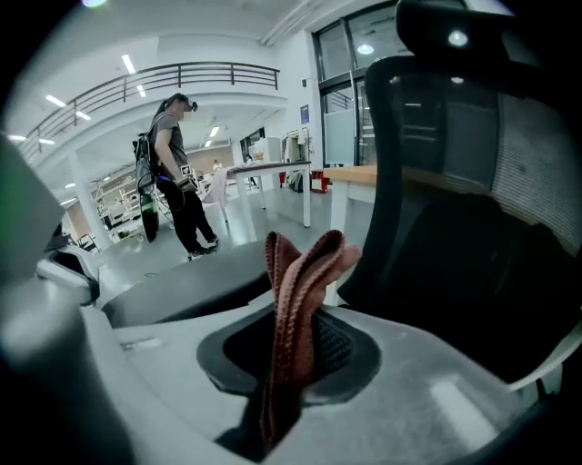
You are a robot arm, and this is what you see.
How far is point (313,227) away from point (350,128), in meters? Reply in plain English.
The distance separating point (313,227) and point (350,128) is roughly 2.488 m.
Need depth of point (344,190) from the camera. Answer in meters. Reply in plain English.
The range from the camera to point (344,190) is 0.340 m.
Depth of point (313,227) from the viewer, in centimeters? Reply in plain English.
The camera is separated from point (313,227) by 162.5 cm.
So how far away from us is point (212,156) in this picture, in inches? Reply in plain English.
Measured from the camera, point (212,156) is 199.0 in away.
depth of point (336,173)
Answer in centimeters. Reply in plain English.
Point (336,173) lies at roughly 31.8 cm from the camera.
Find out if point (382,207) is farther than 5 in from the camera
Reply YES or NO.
YES.
